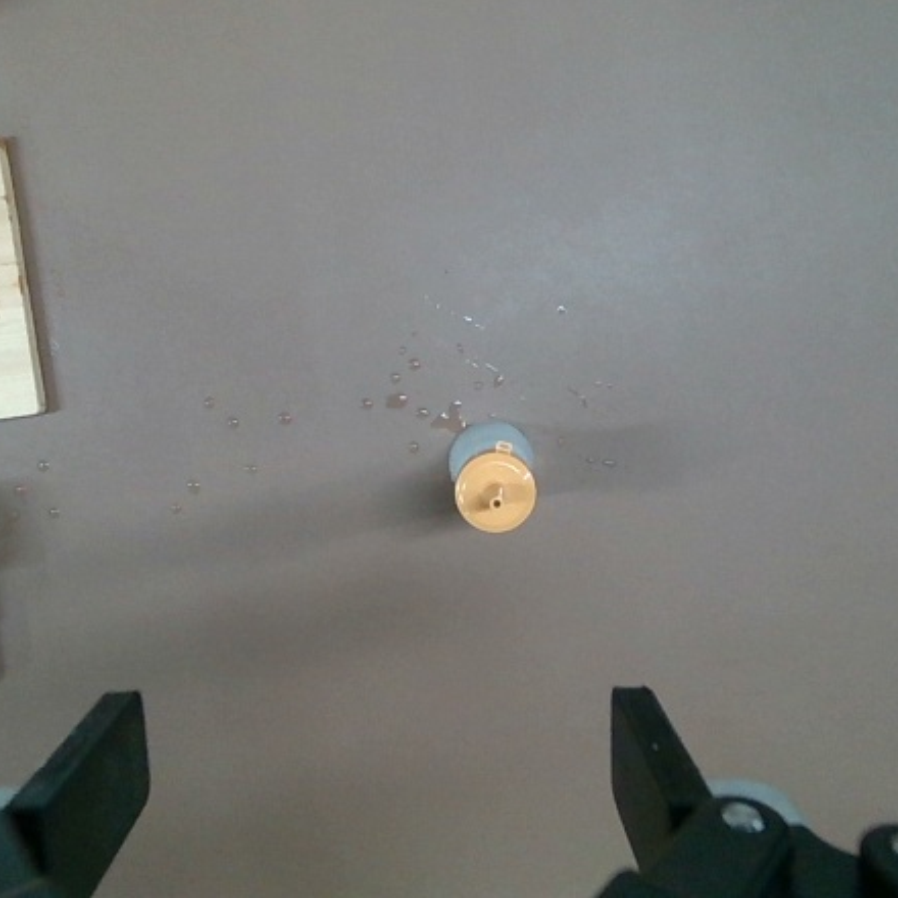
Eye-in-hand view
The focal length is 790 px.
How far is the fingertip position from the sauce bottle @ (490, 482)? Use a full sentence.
Measured at the fingertips, my distance to the sauce bottle @ (490, 482) is 35.4 centimeters.
